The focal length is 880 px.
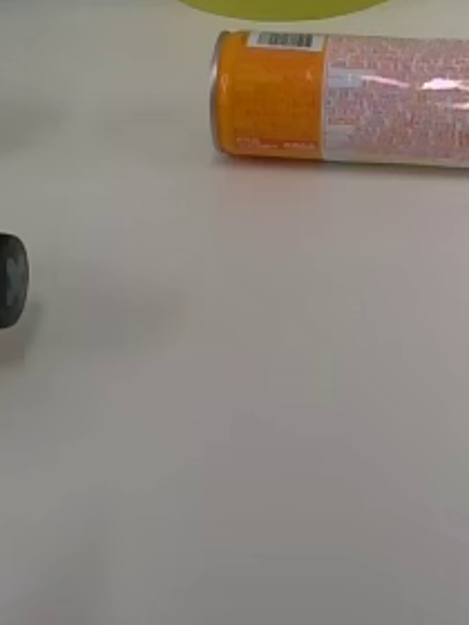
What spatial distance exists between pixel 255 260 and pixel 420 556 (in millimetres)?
132

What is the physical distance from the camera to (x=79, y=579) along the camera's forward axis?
242 mm

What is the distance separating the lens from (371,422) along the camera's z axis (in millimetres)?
272

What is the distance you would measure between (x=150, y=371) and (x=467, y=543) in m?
0.113

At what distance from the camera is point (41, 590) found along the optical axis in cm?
24.1

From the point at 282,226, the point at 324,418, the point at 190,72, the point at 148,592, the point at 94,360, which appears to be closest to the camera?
the point at 148,592

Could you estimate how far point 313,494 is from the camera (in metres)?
0.256

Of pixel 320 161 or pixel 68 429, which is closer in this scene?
pixel 68 429

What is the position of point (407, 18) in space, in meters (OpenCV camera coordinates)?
(0.097, -0.166, 0.475)

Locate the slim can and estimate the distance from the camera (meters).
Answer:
[380,101], 0.336 meters

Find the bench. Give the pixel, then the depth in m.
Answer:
(447, 440), 0.265 m

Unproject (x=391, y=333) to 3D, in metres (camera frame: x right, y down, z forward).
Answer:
(0.054, 0.007, 0.299)

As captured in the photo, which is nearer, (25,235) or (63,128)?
(25,235)

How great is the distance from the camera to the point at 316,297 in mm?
314

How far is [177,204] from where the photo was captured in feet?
1.178

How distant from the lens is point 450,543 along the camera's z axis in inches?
9.49

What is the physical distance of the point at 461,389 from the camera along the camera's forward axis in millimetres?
279

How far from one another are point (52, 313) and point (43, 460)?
0.064 m

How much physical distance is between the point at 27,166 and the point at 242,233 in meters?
0.107
